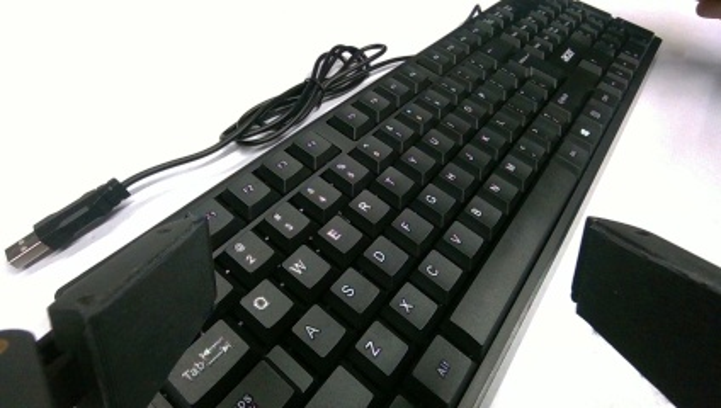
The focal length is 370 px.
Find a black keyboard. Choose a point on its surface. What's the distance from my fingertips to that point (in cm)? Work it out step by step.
Where the fingertips would meet: pixel (391, 228), depth: about 11.4 cm
Black keyboard: pixel (388, 225), depth: about 15.5 cm
Ahead = object depth - fingertip depth = 15.5 - 11.4 = 4.1 cm
Right of the fingertips: about 0.2 cm
Down from the fingertips: about 0.1 cm
Straight-line distance = sqrt(ahead^2 + right^2 + down^2) = sqrt(4.1^2 + 0.2^2 + 0.1^2) = 4.1 cm
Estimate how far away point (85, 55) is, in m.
0.23
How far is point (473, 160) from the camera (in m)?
0.18
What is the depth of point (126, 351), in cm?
6.1
